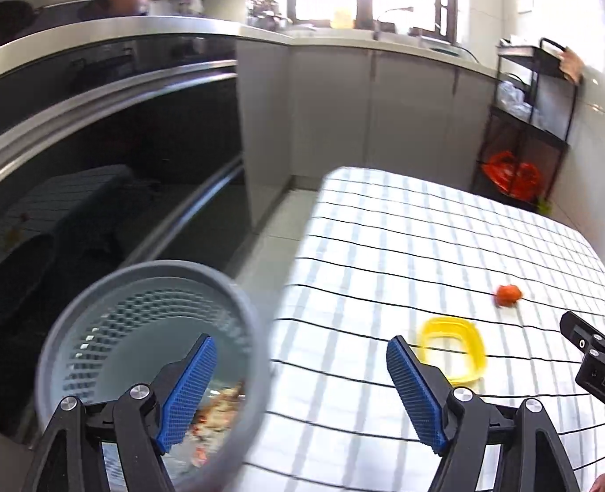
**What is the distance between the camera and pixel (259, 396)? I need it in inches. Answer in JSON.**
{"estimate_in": 7.0}

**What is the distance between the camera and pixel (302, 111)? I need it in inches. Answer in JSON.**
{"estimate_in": 45.0}

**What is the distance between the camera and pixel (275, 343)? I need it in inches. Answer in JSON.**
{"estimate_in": 9.3}

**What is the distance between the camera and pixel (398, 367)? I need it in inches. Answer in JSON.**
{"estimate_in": 3.7}

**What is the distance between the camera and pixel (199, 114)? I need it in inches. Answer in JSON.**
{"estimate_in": 21.2}

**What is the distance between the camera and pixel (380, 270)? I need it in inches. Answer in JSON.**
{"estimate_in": 12.5}

